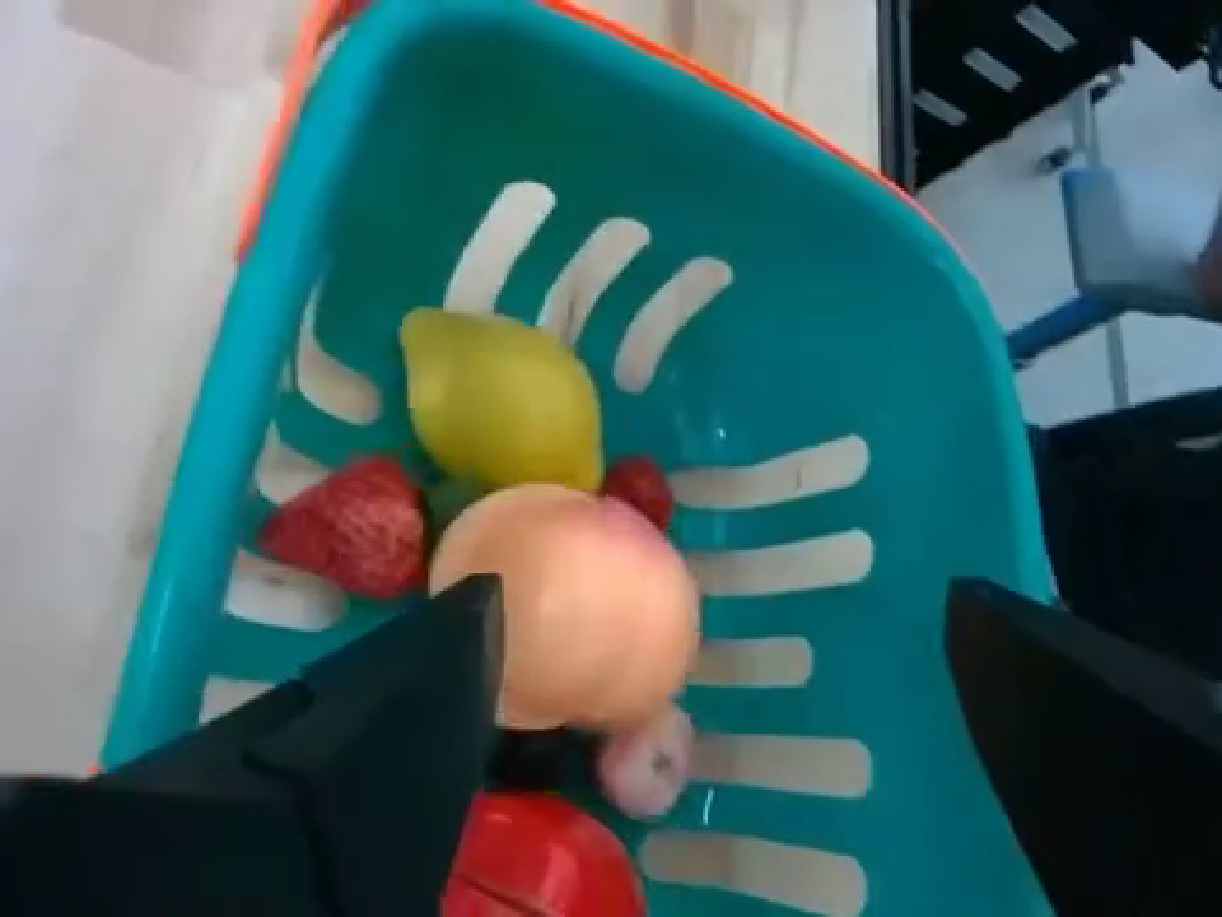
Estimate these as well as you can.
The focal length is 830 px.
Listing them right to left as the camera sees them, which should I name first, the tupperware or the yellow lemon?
the tupperware
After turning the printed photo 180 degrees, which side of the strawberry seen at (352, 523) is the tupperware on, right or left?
left
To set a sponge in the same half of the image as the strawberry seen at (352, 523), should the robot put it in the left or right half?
left
